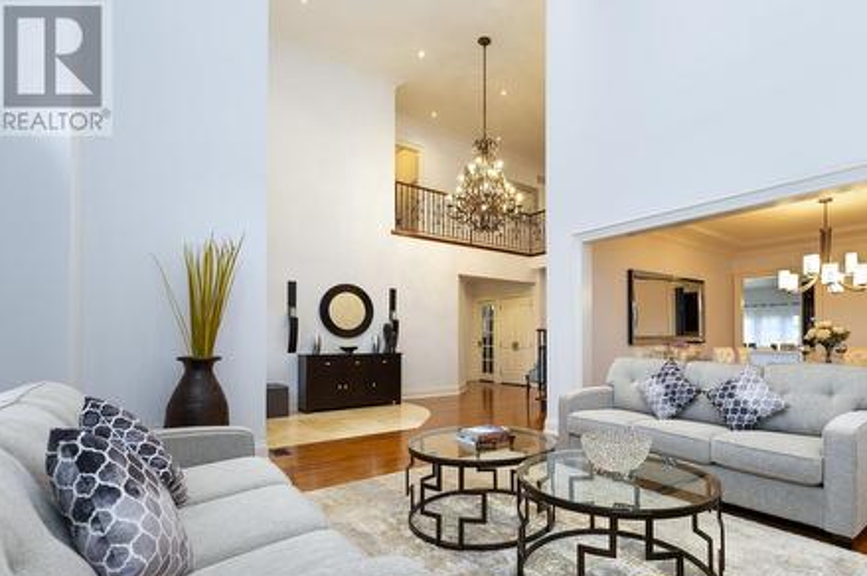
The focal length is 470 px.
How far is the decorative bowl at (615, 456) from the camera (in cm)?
211.3
